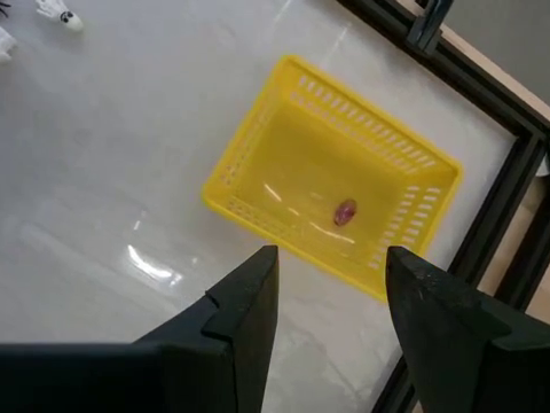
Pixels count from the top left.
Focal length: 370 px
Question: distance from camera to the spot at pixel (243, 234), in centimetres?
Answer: 29.8

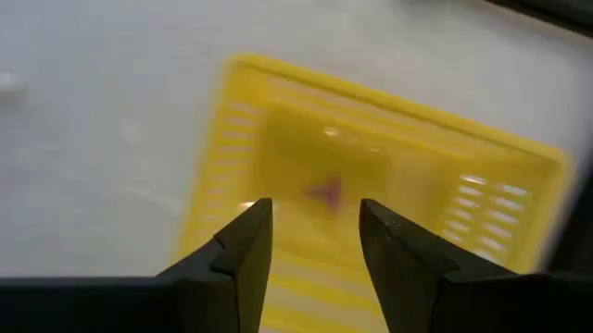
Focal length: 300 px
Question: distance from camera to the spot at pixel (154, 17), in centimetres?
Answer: 17.9

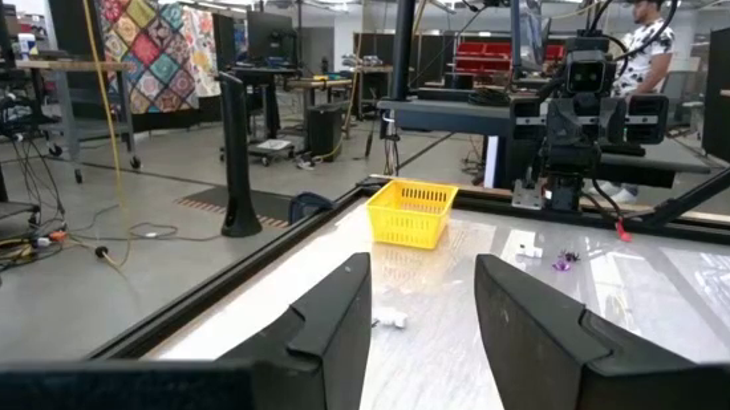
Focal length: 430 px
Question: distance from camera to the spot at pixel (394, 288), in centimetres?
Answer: 49.2

